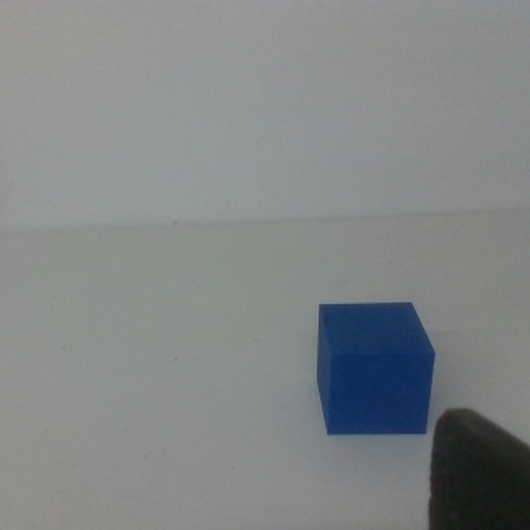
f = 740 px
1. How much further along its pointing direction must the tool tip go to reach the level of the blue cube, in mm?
226 mm
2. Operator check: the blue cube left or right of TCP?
Right
